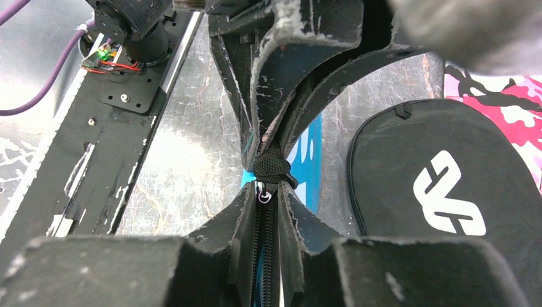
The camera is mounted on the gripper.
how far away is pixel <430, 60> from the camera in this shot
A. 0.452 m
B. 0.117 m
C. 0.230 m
A

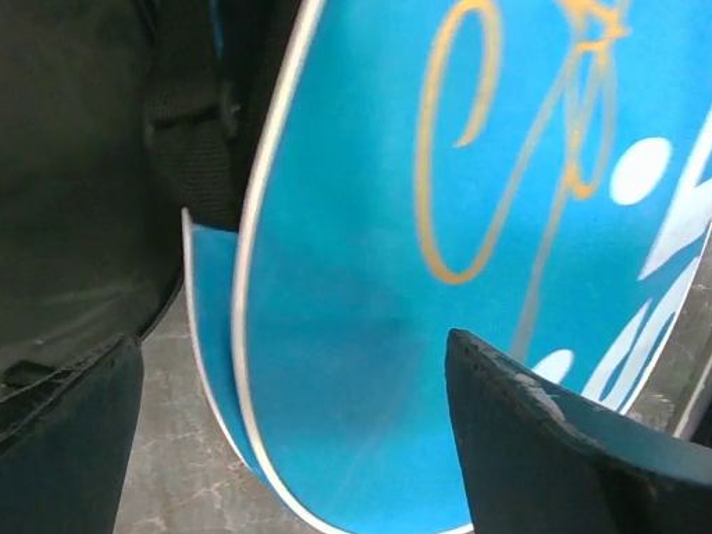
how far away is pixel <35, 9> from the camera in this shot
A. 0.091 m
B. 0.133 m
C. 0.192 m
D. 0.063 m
C

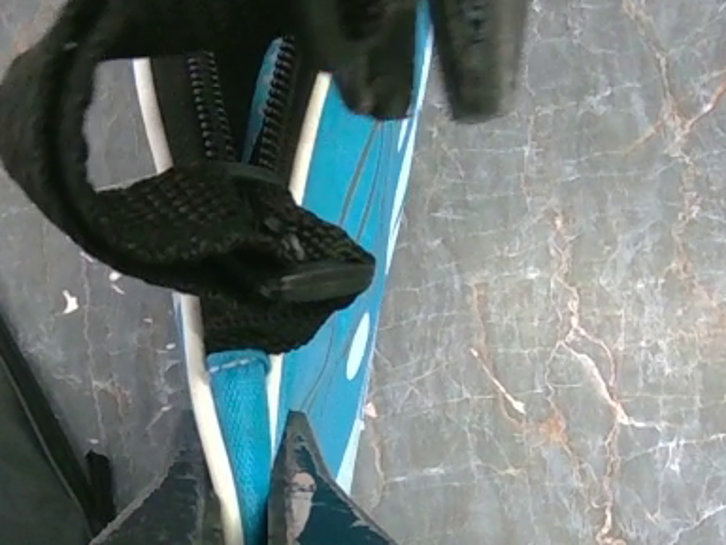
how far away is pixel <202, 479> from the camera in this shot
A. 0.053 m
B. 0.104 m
B

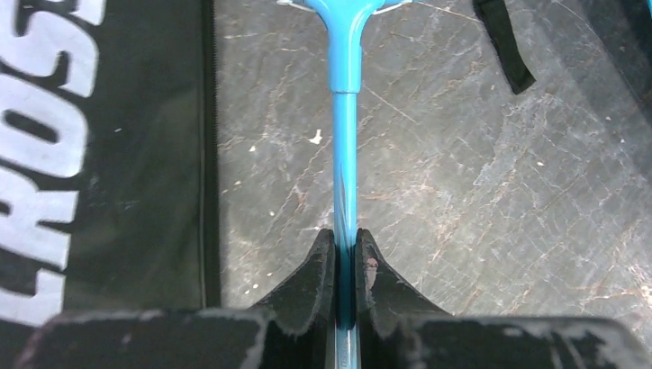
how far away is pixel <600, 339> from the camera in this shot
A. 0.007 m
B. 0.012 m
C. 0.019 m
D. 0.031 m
D

